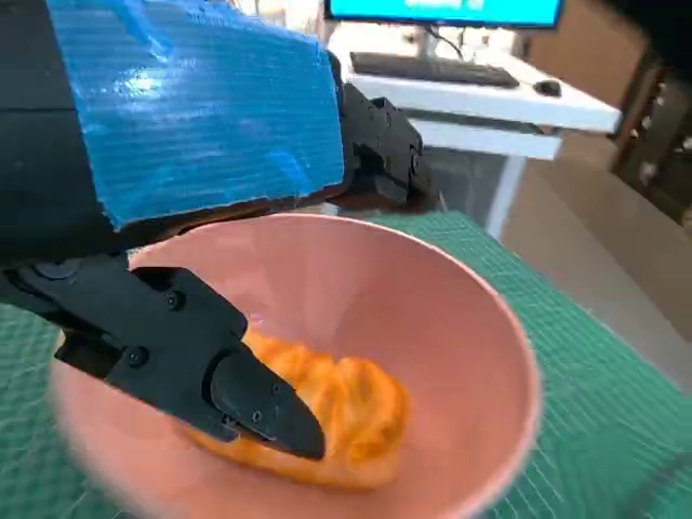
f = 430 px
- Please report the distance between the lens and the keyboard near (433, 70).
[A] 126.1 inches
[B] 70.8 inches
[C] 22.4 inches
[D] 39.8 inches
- [D] 39.8 inches
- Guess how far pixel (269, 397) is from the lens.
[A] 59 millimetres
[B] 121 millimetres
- [B] 121 millimetres
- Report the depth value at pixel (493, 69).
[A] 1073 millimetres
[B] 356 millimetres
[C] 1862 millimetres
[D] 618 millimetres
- [A] 1073 millimetres
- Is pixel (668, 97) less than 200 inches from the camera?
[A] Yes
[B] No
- [A] Yes
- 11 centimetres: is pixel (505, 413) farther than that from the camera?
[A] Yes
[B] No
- [A] Yes
